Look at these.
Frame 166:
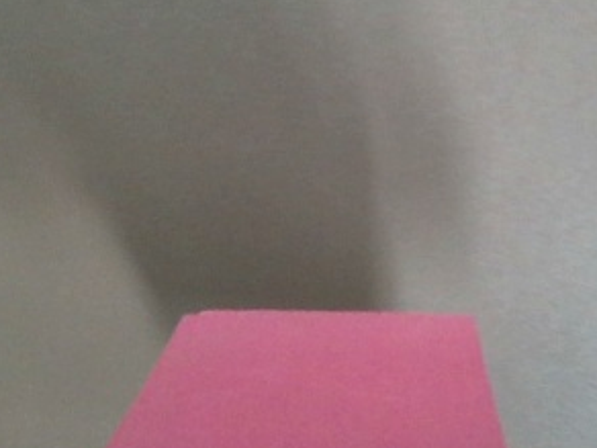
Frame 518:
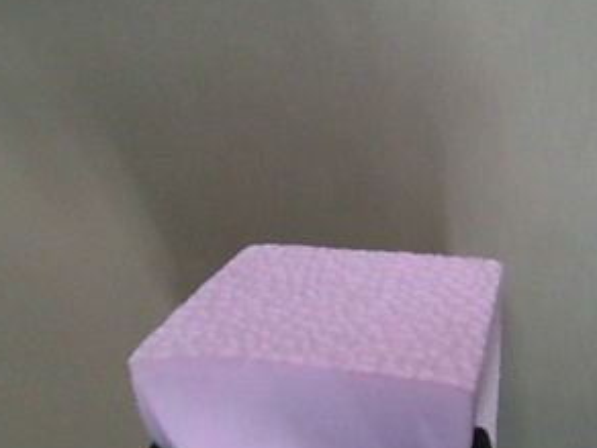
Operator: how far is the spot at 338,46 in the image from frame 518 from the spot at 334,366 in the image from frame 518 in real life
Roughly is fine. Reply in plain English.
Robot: It's about 11 cm.
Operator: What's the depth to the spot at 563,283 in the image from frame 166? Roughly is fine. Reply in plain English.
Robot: I'd say 22 cm.
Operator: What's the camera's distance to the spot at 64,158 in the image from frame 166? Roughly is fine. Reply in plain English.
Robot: About 23 cm from the camera.
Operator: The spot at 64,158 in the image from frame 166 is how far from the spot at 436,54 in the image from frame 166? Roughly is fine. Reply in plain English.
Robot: Somewhere around 11 cm.
